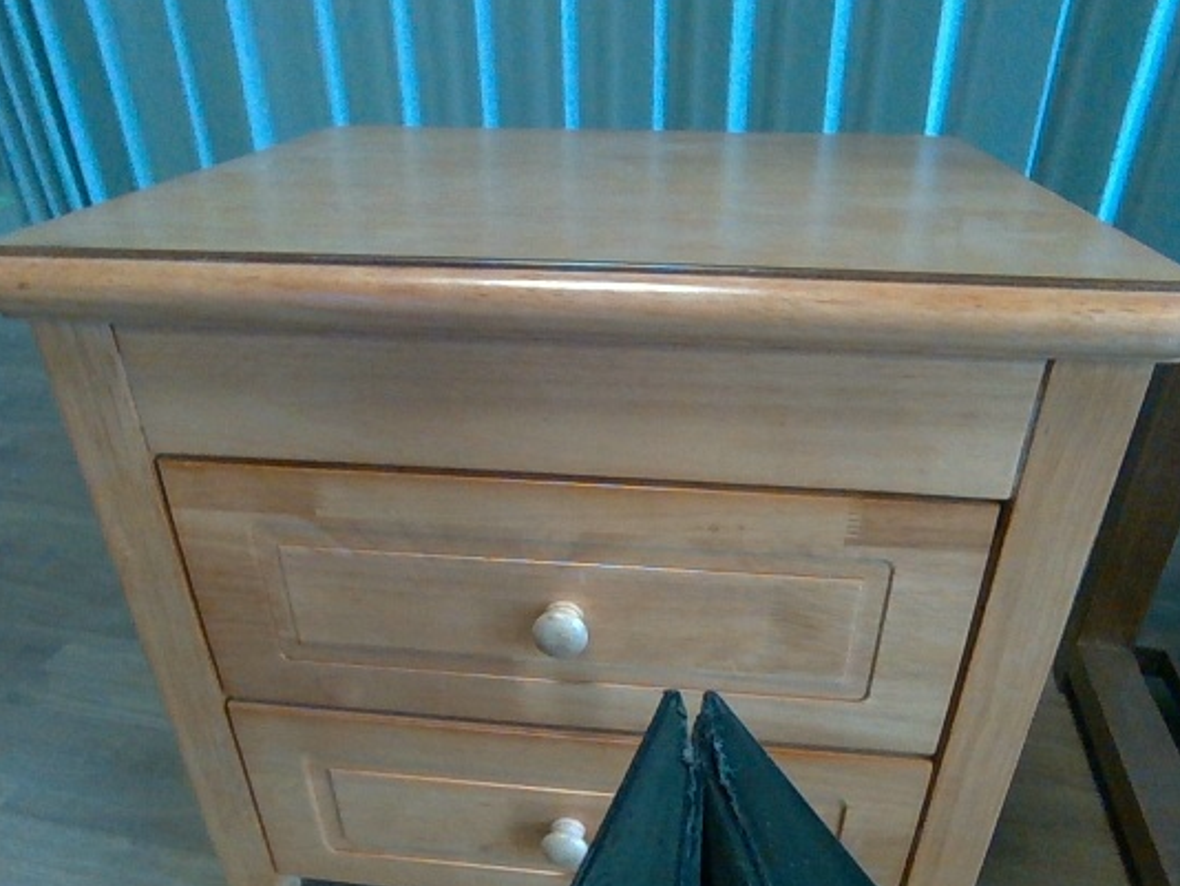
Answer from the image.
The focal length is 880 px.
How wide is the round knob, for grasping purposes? 2.5 cm
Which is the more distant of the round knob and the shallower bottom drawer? The shallower bottom drawer
